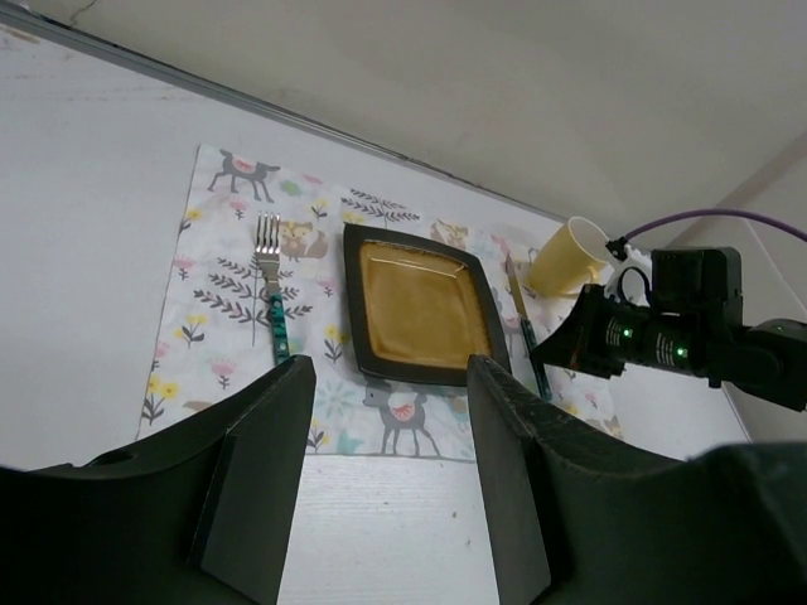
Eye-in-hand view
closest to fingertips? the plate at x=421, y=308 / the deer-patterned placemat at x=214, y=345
The deer-patterned placemat sits closer.

